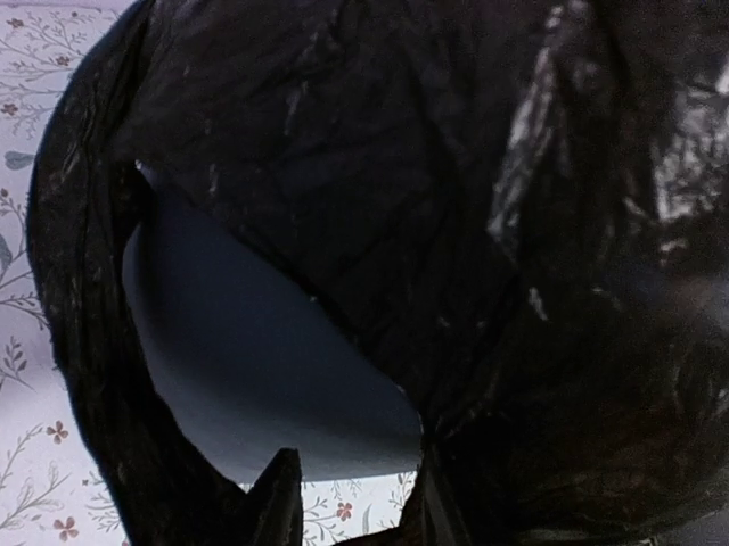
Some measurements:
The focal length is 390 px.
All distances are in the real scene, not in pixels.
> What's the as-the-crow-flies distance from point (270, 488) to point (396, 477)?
Approximately 327 mm.
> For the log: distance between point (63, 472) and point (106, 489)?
Looks like 27 mm.
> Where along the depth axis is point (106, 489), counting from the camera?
Close to 162 mm.
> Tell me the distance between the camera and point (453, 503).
I'd say 66 mm.
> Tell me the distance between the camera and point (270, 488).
Close to 71 mm.
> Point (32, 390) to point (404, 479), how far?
The distance is about 335 mm.
